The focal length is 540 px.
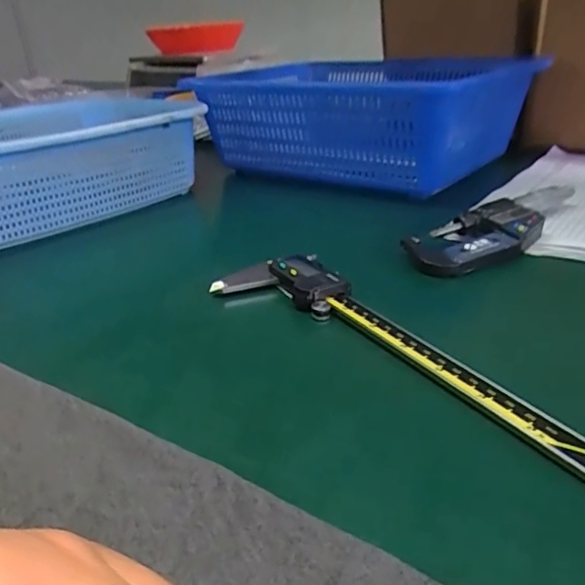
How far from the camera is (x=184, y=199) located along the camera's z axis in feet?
1.894

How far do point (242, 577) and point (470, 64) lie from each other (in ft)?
2.133

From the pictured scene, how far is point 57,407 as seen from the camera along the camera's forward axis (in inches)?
9.73

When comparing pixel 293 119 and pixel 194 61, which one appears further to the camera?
pixel 194 61

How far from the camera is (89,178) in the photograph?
0.480 m

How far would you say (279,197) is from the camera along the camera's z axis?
0.605 m

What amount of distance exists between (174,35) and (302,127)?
533mm

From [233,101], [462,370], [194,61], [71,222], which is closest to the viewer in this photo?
[462,370]

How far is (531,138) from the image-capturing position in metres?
0.663

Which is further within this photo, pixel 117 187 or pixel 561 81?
pixel 561 81

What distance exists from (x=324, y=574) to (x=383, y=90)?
1.271 feet

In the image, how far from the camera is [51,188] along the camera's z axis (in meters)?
0.454

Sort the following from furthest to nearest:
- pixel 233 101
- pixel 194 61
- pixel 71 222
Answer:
pixel 194 61 > pixel 233 101 > pixel 71 222

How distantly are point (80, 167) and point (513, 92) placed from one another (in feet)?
1.351

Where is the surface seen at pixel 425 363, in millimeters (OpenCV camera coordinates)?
(65, 35, 264)

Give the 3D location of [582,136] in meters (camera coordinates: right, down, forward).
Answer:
(0.338, -0.182, 0.632)

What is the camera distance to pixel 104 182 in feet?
1.631

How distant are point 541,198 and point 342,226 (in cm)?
19.3

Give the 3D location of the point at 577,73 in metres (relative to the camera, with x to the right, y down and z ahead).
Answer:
(0.292, -0.225, 0.556)

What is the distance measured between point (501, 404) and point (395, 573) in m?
0.098

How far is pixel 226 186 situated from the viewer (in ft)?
2.093

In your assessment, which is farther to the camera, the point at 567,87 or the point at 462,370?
the point at 567,87

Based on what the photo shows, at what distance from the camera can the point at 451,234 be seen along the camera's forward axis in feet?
1.343
